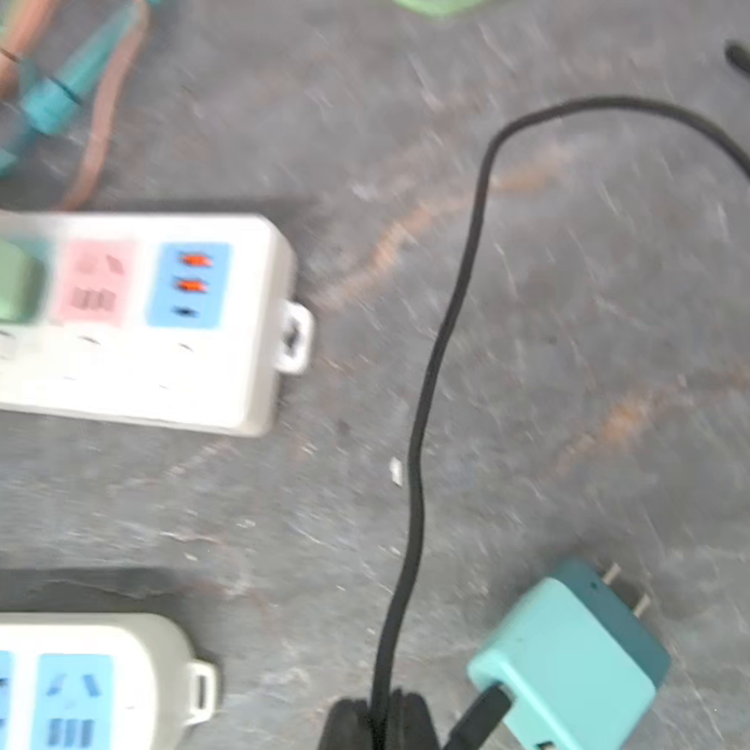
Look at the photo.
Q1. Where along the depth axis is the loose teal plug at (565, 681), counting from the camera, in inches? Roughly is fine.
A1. Approx. 6 inches

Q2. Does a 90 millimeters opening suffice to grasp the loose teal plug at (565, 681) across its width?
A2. Yes

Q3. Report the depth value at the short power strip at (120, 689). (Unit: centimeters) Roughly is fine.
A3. Approx. 20 centimeters

